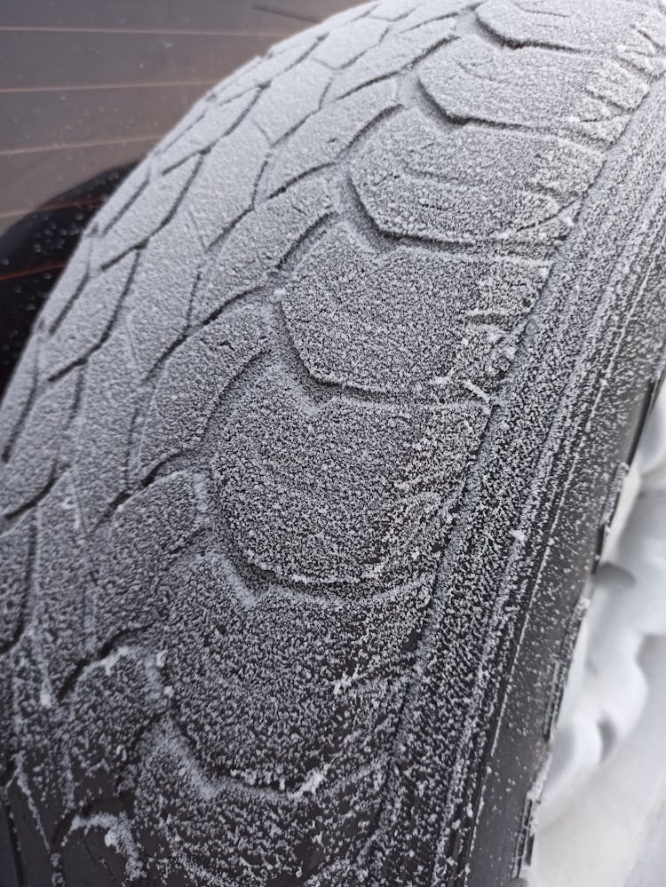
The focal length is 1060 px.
Measured across, the tread block seen at (339, 483) comes to 0.048 m.
